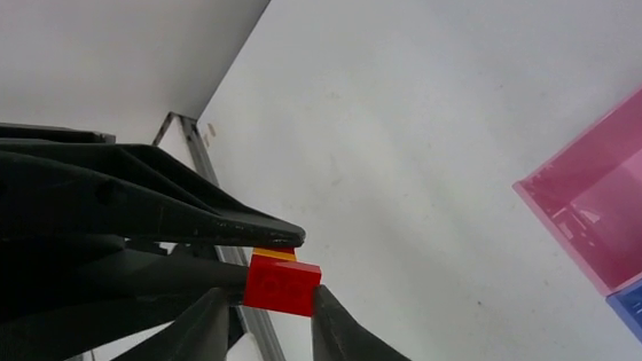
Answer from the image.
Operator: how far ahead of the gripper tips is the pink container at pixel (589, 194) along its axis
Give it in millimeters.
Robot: The pink container at pixel (589, 194): 120 mm.
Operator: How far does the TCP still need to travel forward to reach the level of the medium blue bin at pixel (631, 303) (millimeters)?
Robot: About 29 mm.
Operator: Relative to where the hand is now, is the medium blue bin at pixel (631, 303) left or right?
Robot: Right, I think.
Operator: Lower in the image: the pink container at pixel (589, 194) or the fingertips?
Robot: In the image, the fingertips appear lower than the pink container at pixel (589, 194).
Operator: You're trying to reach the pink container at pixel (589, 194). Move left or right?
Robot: The answer is right.
